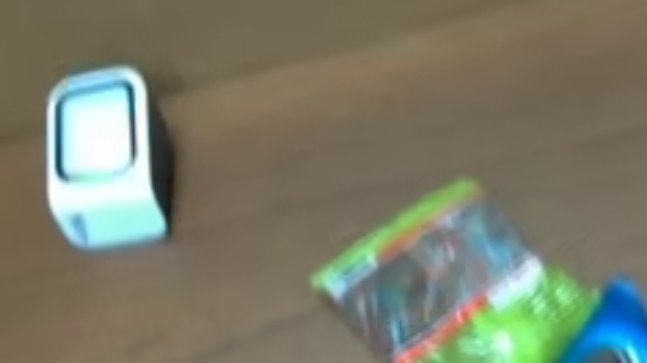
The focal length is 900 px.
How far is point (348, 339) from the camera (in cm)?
63.2
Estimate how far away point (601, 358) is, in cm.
52.4
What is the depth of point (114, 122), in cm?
72.3
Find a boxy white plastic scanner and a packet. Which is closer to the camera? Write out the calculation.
Boxy white plastic scanner: pixel (108, 127), depth ≈ 72.3 cm
Packet: pixel (444, 292), depth ≈ 59.8 cm
Compare the depths: 59.8 < 72.3
Closer: packet
